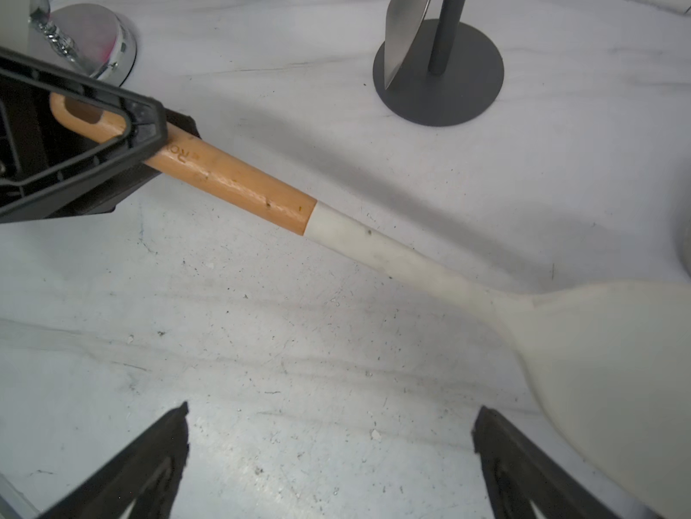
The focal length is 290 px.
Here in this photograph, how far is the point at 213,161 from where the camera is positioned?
0.407 feet

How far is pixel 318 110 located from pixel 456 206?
0.178 metres

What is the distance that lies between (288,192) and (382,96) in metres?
0.245

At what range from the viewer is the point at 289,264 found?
273mm

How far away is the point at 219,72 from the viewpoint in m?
0.344

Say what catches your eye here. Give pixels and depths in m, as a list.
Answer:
- cream spatula (236,180): 0.125 m

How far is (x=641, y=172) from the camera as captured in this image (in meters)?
0.285

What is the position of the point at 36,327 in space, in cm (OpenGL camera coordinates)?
(-29.7, -6.1, -26.4)

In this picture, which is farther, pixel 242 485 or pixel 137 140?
pixel 242 485

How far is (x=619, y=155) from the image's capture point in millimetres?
291

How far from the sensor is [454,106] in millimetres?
310

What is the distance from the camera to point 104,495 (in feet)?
0.195

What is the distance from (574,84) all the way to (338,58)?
0.840 ft

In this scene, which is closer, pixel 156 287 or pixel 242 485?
pixel 242 485

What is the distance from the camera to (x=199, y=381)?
0.246 meters

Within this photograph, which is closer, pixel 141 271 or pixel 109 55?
pixel 141 271

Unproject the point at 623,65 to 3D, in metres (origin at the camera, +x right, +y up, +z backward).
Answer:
(0.294, 0.192, -0.321)

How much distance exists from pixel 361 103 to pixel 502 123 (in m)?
0.148
